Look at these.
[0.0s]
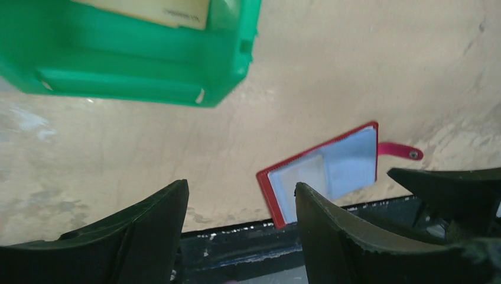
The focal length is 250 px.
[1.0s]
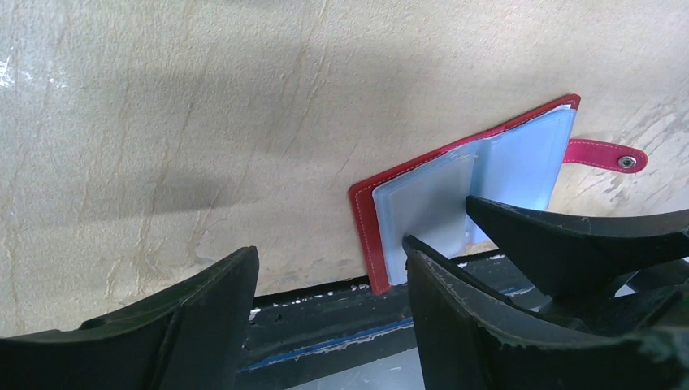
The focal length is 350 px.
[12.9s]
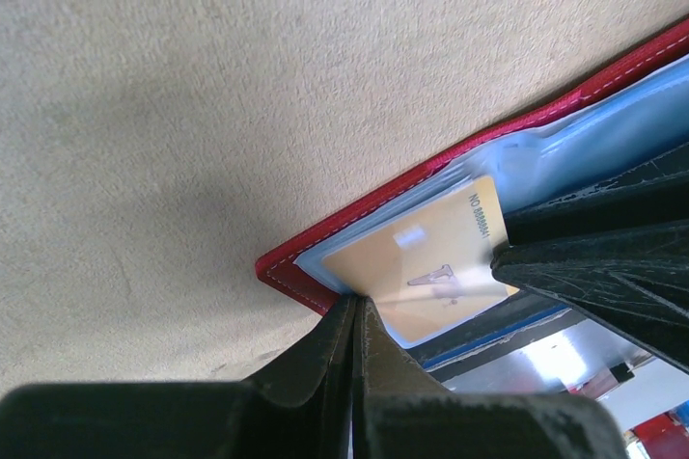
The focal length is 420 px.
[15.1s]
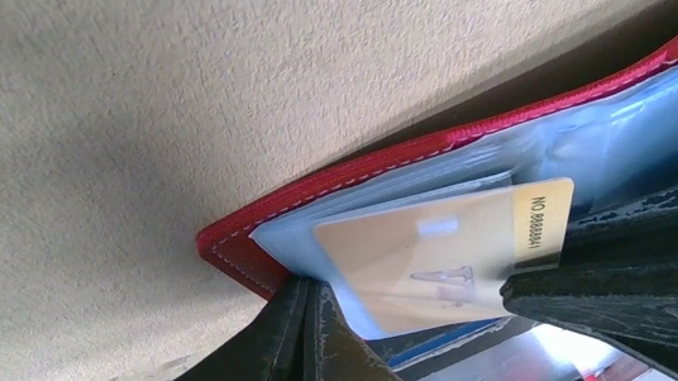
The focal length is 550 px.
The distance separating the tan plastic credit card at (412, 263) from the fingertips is 0.030m.
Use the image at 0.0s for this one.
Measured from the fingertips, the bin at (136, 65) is 0.109m away.
